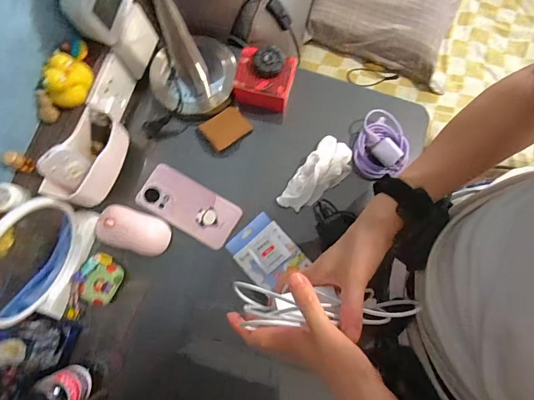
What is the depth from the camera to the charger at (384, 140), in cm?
60.9
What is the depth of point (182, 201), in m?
0.58
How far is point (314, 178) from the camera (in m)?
0.58
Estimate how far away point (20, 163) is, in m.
0.46
